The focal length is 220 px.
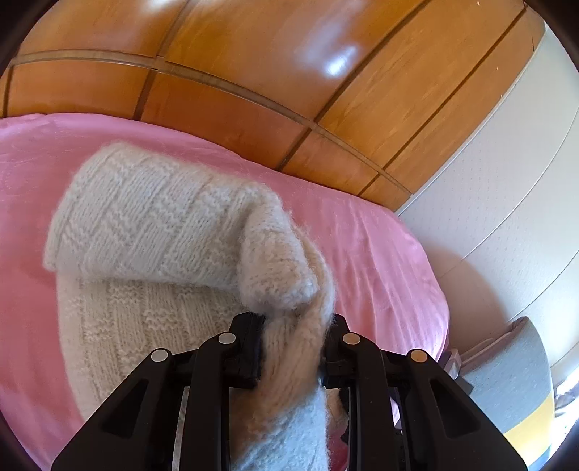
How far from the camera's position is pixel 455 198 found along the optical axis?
32.26 inches

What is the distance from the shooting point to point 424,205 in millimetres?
949

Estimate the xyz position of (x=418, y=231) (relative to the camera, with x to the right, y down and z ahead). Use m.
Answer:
(0.621, -0.054, 0.978)

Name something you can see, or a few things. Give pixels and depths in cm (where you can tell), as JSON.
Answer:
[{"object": "glossy wooden wardrobe", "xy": [253, 73], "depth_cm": 34.2}, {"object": "cream knitted sweater", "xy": [145, 225]}, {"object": "pink bedspread", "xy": [362, 246], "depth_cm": 49.5}, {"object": "white wall", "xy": [507, 181]}]

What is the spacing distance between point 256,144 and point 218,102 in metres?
0.143

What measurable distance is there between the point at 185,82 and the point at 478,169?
1108 mm

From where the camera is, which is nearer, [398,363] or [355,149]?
[398,363]

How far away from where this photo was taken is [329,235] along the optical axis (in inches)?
17.10

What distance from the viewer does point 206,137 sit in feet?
1.364

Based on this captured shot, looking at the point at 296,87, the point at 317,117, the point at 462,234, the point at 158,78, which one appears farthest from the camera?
the point at 462,234

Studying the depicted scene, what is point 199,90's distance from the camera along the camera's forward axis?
1.075 feet

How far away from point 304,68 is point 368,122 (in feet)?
0.859

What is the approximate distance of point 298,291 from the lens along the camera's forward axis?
0.089 meters

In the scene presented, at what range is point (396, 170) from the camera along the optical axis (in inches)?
30.55

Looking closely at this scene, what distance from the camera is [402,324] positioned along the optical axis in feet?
1.214

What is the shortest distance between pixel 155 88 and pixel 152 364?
0.439m

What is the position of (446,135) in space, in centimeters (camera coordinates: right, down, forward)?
(63.2, -43.7, 68.6)

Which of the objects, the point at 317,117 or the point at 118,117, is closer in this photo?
the point at 118,117
